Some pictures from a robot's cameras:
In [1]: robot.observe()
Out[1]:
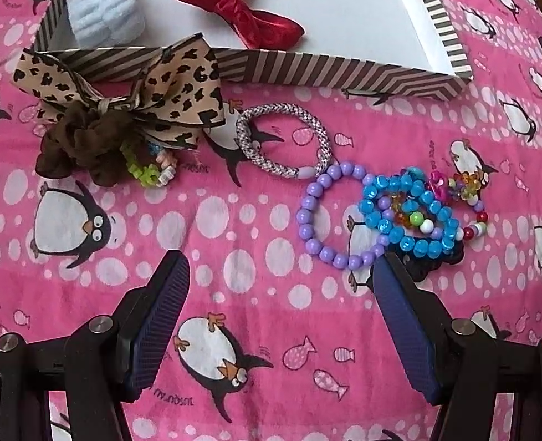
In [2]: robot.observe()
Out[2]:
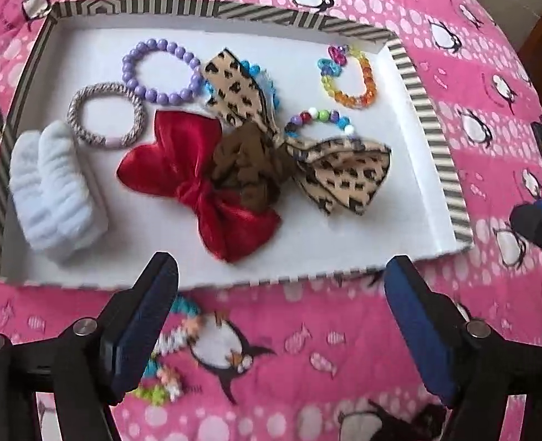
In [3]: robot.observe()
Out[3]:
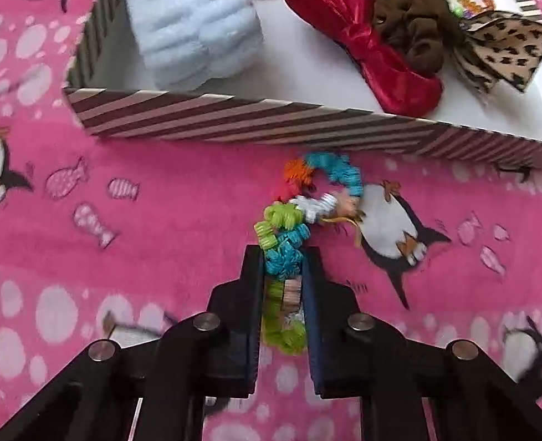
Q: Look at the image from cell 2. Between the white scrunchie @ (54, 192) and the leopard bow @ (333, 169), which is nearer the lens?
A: the white scrunchie
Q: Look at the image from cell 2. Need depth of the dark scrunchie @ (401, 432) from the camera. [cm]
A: 20.7 cm
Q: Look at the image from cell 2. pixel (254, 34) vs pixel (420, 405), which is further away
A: pixel (254, 34)
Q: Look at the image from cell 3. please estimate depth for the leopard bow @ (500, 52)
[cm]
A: 15.5 cm
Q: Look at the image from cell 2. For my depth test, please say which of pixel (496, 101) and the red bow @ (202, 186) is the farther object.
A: pixel (496, 101)
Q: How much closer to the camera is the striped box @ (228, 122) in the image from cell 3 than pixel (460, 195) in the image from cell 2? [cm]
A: 11.9 cm
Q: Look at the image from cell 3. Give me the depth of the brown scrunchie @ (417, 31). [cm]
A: 14.6 cm
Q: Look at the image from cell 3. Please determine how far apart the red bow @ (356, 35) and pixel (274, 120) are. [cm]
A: 7.1 cm
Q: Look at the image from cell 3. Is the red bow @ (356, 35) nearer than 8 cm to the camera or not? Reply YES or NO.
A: NO
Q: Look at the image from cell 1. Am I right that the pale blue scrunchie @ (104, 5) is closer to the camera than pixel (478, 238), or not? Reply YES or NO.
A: YES
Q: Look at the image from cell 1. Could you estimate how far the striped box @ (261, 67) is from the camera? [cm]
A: 20.3 cm
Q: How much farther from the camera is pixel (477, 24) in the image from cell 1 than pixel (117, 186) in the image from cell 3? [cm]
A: 18.0 cm
